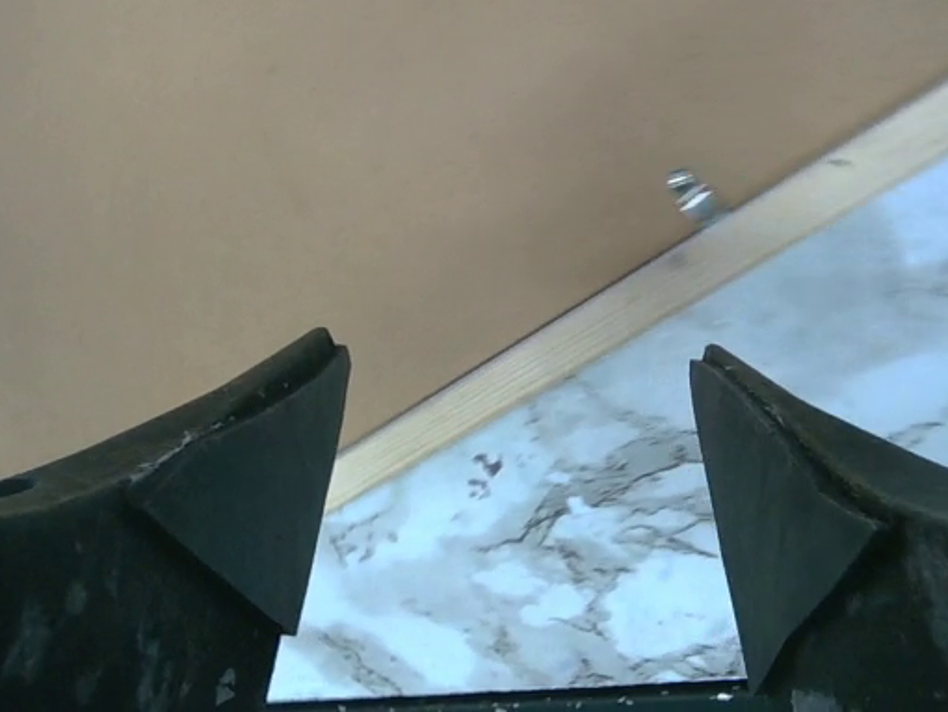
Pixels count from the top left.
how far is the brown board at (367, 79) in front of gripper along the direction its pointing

11.9 cm.

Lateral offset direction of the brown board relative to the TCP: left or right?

Left.

